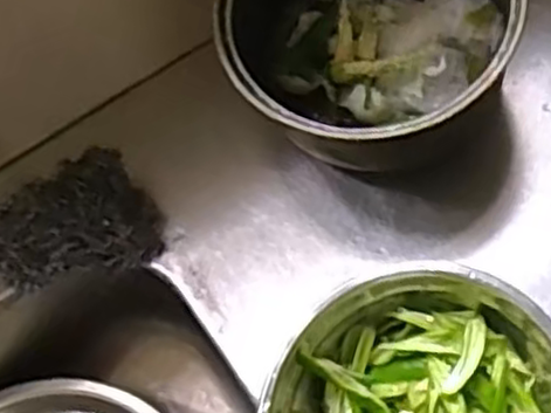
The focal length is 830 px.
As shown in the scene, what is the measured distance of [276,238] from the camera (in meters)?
0.631

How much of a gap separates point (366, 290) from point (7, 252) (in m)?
0.266

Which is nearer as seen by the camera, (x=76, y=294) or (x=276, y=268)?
(x=276, y=268)

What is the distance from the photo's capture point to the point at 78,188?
24.39 inches

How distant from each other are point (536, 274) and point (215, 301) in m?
0.235

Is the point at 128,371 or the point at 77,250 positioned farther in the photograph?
the point at 128,371

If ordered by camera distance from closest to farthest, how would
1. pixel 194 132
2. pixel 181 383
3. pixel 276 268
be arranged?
1. pixel 276 268
2. pixel 194 132
3. pixel 181 383

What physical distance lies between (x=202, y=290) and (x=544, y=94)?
30.3 cm

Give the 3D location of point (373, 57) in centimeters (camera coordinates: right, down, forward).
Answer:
(7.6, -11.6, 63.7)

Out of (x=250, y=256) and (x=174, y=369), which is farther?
(x=174, y=369)

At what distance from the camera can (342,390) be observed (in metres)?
0.548

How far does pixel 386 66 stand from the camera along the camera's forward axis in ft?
2.058

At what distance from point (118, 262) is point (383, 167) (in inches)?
8.16

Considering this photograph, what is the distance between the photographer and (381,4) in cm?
68.1

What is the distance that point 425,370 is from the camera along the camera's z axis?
530 millimetres

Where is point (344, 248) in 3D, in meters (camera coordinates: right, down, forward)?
(0.051, 0.031, 0.615)

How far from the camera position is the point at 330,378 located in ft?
1.764

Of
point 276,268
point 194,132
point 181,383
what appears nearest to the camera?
point 276,268

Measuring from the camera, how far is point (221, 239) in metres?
0.639

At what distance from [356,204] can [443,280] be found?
0.341ft

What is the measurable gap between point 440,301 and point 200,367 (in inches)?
11.51

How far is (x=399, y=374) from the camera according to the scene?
0.543 m

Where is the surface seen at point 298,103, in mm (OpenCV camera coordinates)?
(19, -83, 667)
